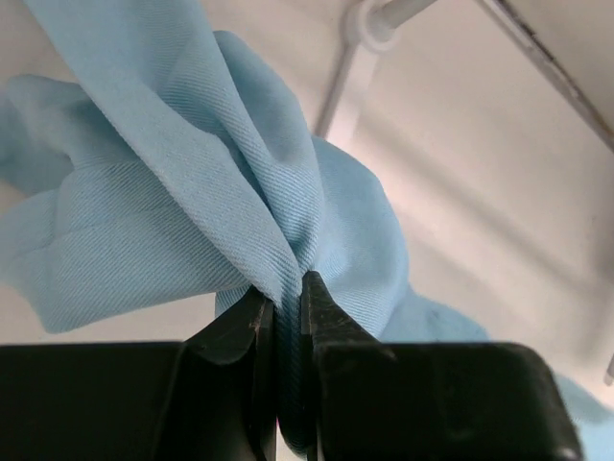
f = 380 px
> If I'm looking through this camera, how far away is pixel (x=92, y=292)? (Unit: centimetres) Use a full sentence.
From the viewpoint of this photo, pixel (x=92, y=292) is 15.0 cm away.
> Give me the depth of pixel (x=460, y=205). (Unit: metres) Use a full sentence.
The camera is separated from pixel (x=460, y=205) by 0.484 m.
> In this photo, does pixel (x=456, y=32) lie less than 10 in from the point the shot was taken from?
No.
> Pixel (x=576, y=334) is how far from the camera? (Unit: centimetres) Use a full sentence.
The depth of pixel (x=576, y=334) is 60.3 cm.
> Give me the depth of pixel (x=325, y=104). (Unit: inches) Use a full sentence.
Pixel (x=325, y=104) appears at a camera distance of 15.5 in.
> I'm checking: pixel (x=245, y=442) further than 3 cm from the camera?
Yes.
